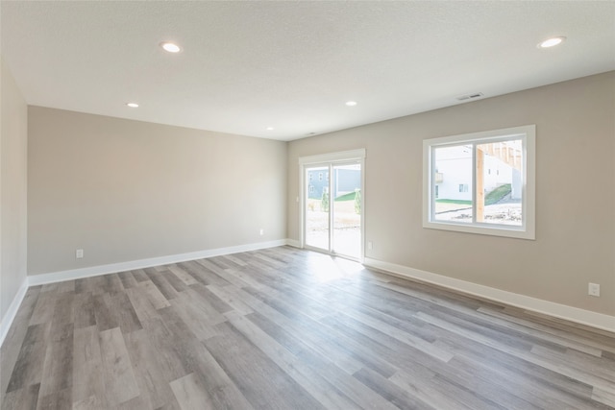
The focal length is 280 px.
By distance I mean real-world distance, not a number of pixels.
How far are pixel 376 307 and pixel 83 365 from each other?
2.78 meters

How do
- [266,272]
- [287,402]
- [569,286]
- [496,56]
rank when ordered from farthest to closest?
[266,272]
[569,286]
[496,56]
[287,402]

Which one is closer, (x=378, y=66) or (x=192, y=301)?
(x=378, y=66)

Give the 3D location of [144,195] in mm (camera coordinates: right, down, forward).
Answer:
(-2858, -169, 4852)

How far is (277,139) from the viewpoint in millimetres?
6590

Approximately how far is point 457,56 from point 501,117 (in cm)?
146

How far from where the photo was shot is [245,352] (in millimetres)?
2361

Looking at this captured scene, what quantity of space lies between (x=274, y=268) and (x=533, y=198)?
378 cm

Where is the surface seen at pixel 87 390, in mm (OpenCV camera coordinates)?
(-1528, 1291, 1924)

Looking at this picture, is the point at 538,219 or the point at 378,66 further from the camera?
the point at 538,219

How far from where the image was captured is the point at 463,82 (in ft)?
9.85

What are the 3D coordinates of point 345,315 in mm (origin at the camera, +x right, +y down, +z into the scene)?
(418, 1216, 3041)

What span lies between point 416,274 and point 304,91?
3116 mm

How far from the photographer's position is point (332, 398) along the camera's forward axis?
1.85 meters

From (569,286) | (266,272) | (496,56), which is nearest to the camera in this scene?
(496,56)

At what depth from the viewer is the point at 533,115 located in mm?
3166

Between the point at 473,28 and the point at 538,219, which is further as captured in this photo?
the point at 538,219

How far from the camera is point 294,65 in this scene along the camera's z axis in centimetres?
263

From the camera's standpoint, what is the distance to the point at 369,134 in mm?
4922

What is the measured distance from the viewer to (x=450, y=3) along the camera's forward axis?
1.75 metres

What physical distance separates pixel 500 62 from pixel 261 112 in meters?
2.98

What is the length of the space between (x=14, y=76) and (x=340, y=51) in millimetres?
3361

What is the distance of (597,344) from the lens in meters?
2.51
